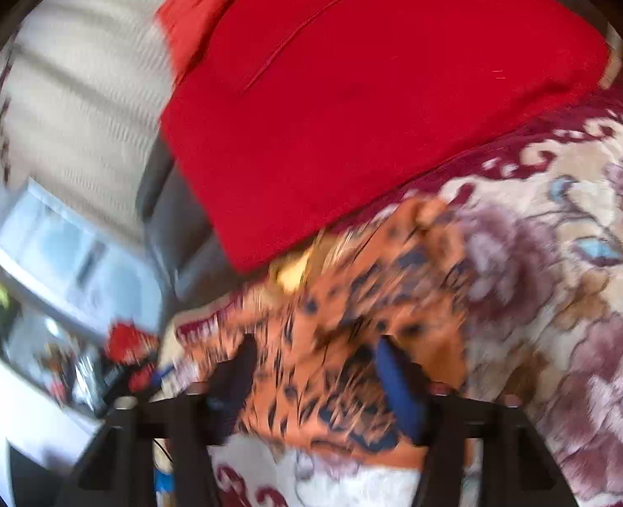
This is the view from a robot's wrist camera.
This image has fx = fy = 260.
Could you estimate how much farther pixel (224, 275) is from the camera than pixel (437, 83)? Estimated 346 millimetres.
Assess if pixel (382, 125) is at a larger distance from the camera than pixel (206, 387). Yep
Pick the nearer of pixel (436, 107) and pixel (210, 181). Pixel (436, 107) sits closer.
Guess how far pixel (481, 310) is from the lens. The depth is 141 millimetres.
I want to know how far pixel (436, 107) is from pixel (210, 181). It's about 444 millimetres.
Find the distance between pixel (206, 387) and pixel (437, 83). My estimate is 355 millimetres.
